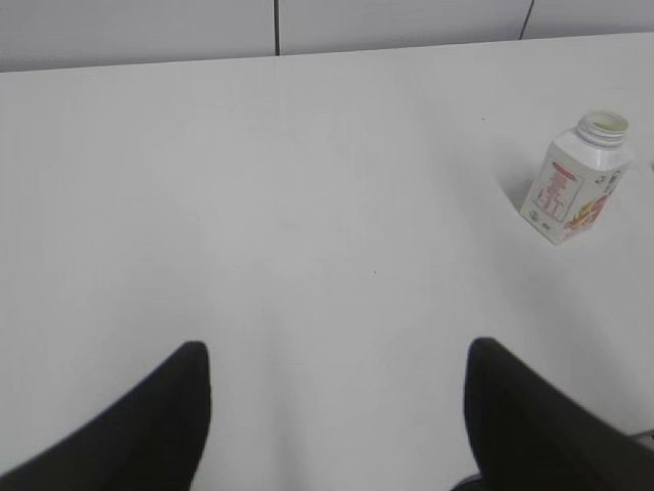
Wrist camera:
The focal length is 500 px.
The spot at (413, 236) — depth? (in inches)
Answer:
It's roughly 18.0 inches from the lens.
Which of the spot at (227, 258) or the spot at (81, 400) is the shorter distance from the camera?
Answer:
The spot at (81, 400) is nearer the lens.
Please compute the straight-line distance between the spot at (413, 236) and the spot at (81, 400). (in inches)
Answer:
approx 11.6 inches
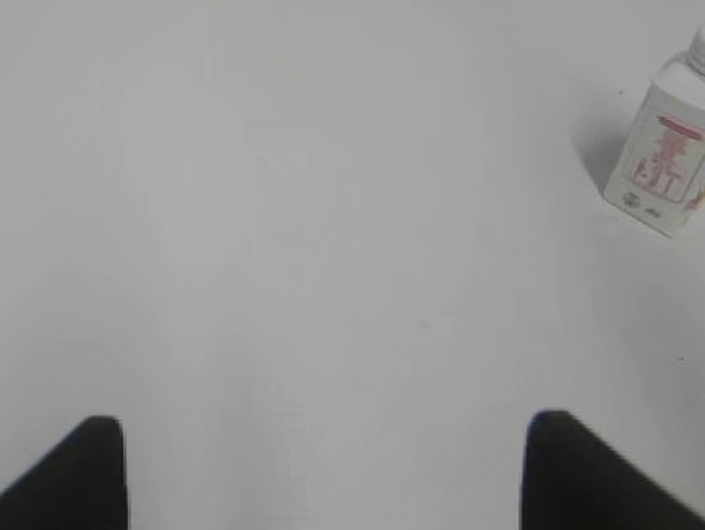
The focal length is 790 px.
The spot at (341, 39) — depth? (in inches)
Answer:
It's roughly 23.6 inches from the lens.
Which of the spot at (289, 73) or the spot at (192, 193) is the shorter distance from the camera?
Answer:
The spot at (192, 193) is nearer the lens.
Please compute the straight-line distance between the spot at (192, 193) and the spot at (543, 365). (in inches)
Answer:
approx 9.0 inches
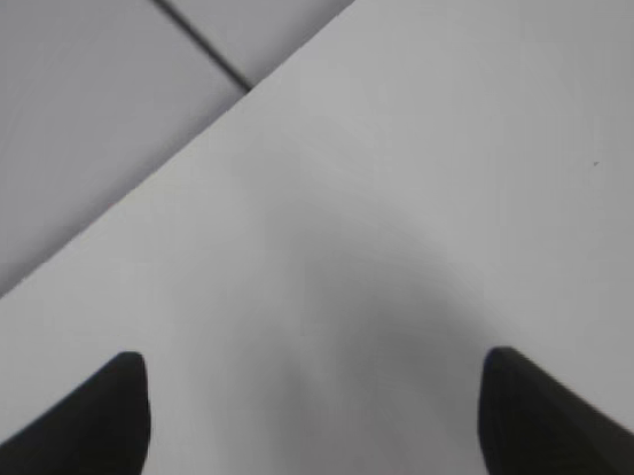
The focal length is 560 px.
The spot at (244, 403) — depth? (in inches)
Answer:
It's roughly 11.6 inches from the lens.
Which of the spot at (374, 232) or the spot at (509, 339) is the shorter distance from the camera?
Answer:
The spot at (509, 339) is nearer the lens.
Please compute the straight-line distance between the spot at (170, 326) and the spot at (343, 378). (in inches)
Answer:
approx 4.7 inches
